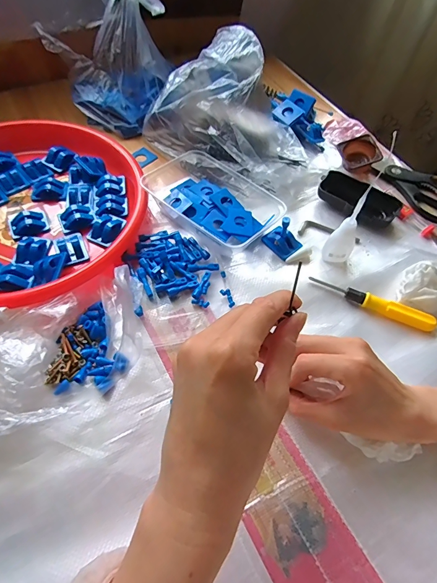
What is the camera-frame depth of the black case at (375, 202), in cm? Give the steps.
Edges: (321, 181), (396, 217)
Physical span across the line of sight ≈ 11.4 cm
Span in pixels = √((396 - 321)² + (217 - 181)²) = 83 px
Focal length ≈ 350 px
Depth = focal length × physical span / span in pixels = 350 × 11.4 / 83 = 48.1 cm
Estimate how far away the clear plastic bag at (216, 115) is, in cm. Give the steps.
Edges: (144, 119), (307, 184)
Physical span across the line of sight ≈ 24.0 cm
Span in pixels = √((307 - 144)² + (184 - 119)²) = 175 px
Depth = focal length × physical span / span in pixels = 350 × 24.0 / 175 = 48.0 cm
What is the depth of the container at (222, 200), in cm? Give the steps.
Edges: (158, 167), (263, 235)
Physical span across the line of sight ≈ 16.6 cm
Span in pixels = √((263 - 158)² + (235 - 167)²) = 125 px
Depth = focal length × physical span / span in pixels = 350 × 16.6 / 125 = 46.5 cm
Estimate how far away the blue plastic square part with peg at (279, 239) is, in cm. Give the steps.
Edges: (263, 243), (289, 218)
Physical span across the line of sight ≈ 4.4 cm
Span in pixels = √((289 - 263)² + (243 - 218)²) = 36 px
Depth = focal length × physical span / span in pixels = 350 × 4.4 / 36 = 42.8 cm
